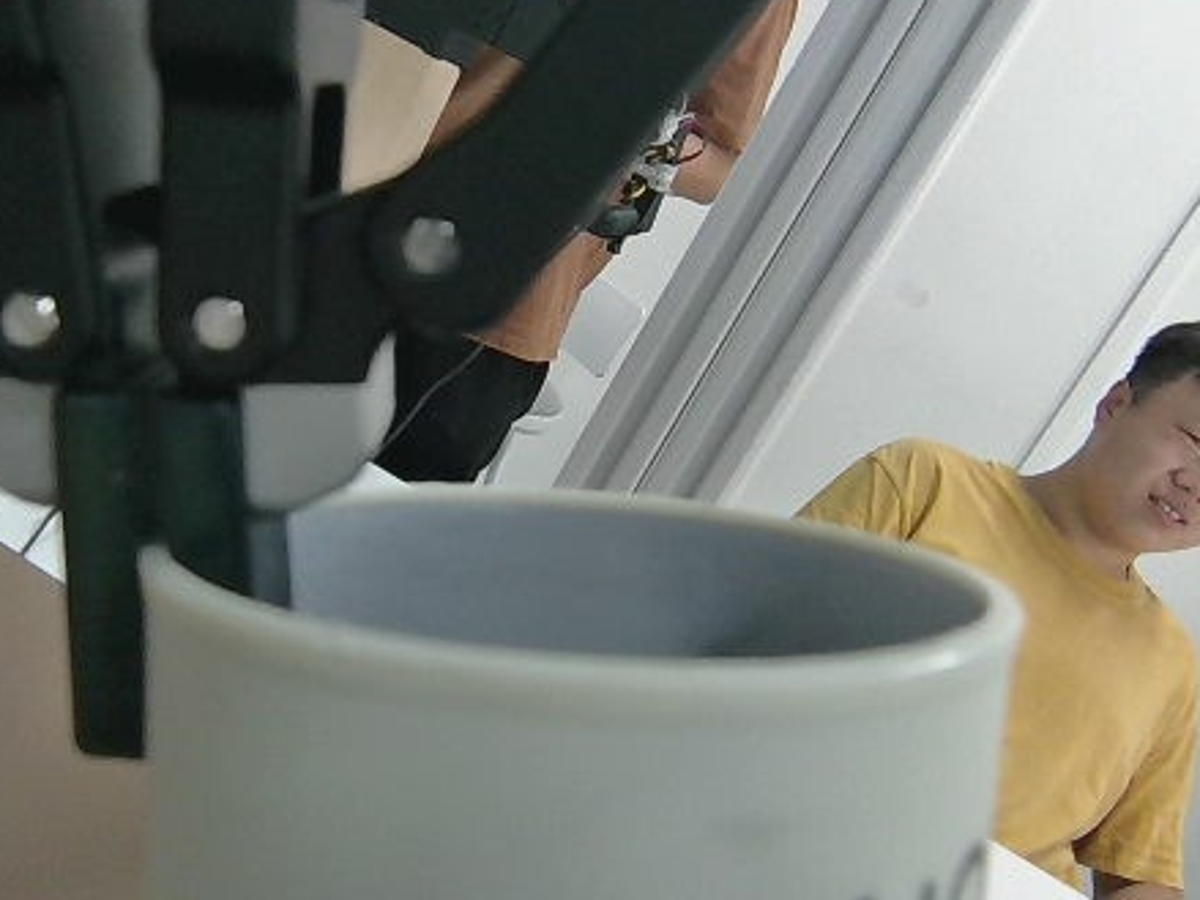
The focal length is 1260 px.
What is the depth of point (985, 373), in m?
2.288
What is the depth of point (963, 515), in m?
1.447
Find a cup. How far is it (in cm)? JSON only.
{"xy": [572, 770], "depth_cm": 8.4}
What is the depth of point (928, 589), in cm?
12.8
